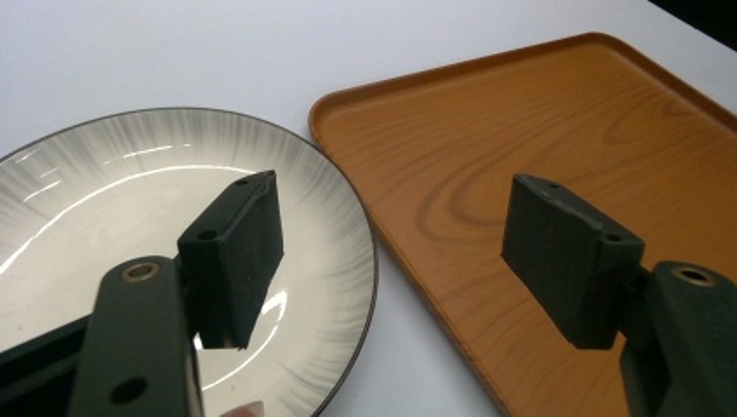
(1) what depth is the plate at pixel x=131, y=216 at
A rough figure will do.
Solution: 19 cm
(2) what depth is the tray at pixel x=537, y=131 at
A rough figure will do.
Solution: 30 cm
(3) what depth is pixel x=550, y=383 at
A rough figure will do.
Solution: 19 cm
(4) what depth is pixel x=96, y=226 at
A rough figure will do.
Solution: 18 cm
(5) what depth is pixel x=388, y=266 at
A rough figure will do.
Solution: 21 cm
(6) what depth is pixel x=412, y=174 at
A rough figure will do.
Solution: 25 cm
